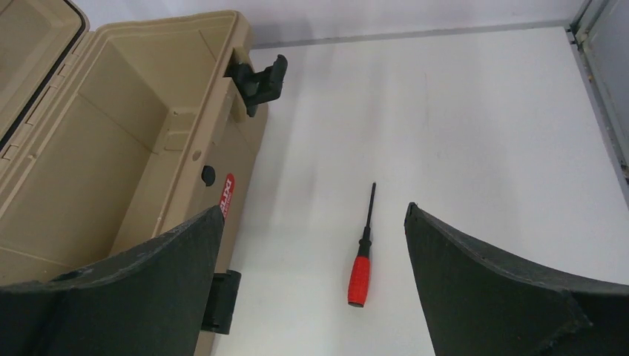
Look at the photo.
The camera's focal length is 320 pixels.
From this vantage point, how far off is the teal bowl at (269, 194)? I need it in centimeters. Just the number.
not visible

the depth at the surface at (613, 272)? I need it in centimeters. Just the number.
34.7

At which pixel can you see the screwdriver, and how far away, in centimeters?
(361, 256), 38.8 cm

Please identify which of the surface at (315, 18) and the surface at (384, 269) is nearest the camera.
surface at (384, 269)

